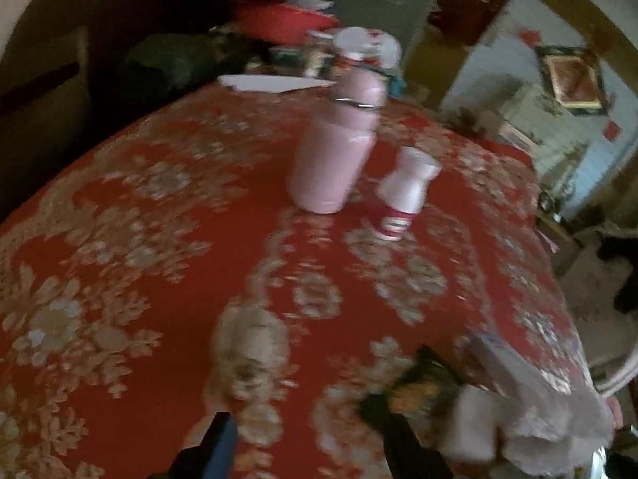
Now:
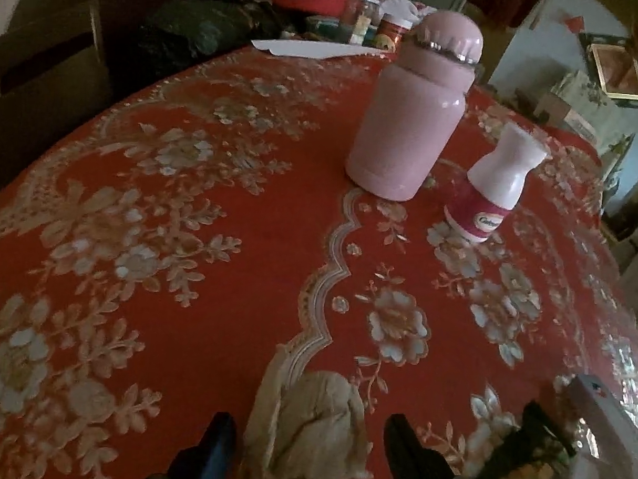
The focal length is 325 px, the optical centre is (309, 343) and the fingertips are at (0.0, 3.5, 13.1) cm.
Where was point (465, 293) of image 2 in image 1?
[372, 275]
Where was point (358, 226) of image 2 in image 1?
[292, 233]
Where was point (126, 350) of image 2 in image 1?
[138, 309]
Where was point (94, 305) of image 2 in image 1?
[113, 282]
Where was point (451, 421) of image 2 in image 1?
[356, 356]
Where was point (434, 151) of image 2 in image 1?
[348, 176]
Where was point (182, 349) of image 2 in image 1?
[174, 307]
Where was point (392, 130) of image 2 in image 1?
[315, 163]
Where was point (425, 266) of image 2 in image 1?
[342, 258]
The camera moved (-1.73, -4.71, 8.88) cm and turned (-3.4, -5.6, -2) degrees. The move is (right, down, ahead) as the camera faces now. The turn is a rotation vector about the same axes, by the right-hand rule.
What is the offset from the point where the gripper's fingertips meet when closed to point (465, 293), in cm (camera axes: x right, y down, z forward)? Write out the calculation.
Match in image 1: (372, 275)
Lens distortion: too large to triangulate
Depth ~ 21.6 cm
Right of the camera ~ 11.5 cm
Down from the camera ~ -3.6 cm
From the fingertips = (right, down, depth) - fingertips = (11.5, -3.6, 21.6) - (0.0, 3.5, 13.1) = (11.5, -7.1, 8.5) cm
Between the fingers? no
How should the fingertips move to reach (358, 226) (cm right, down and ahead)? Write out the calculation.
Match in image 1: (292, 233)
Lens distortion: too large to triangulate
Depth ~ 21.9 cm
Right of the camera ~ 3.5 cm
Down from the camera ~ -8.3 cm
From the fingertips = (right, down, depth) - fingertips = (3.5, -8.3, 21.9) - (0.0, 3.5, 13.1) = (3.5, -11.8, 8.8) cm
Between the fingers? no
